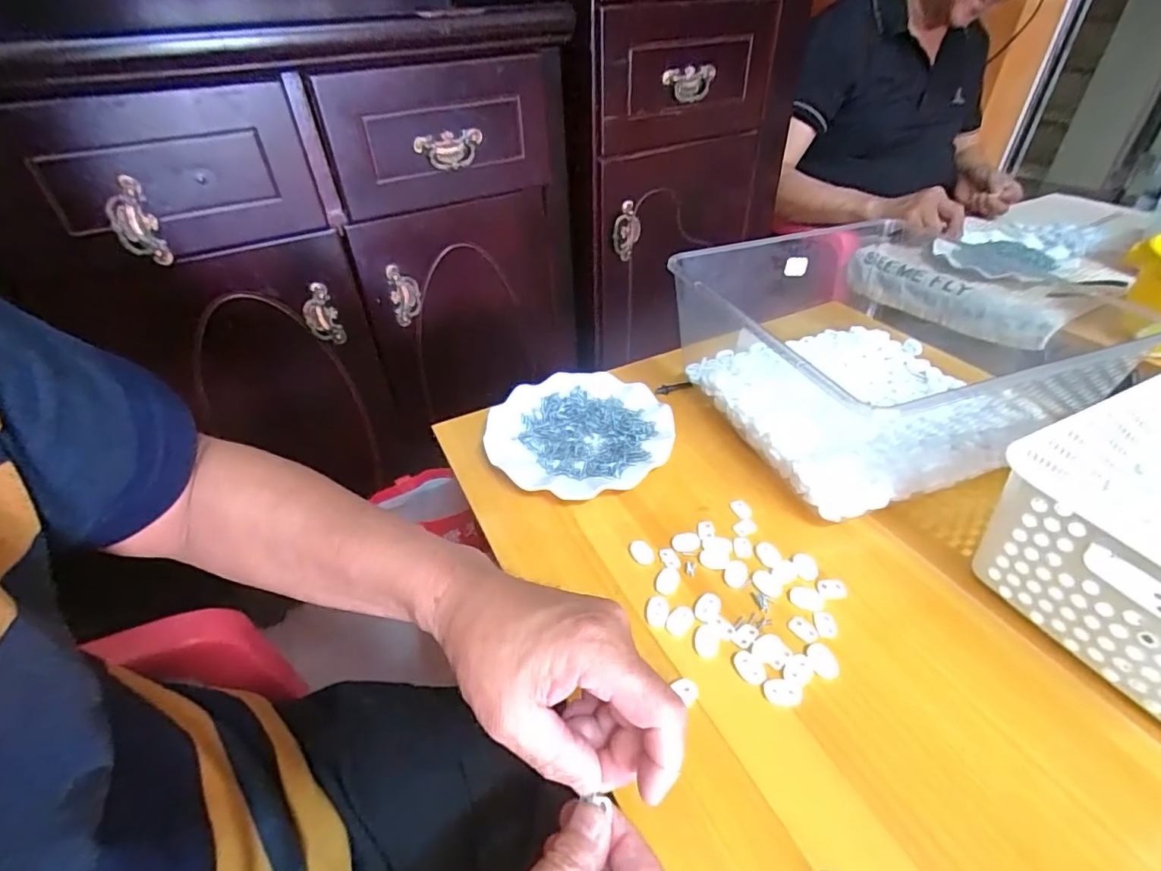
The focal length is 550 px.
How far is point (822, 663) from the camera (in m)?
0.367
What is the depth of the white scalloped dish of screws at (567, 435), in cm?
55.9
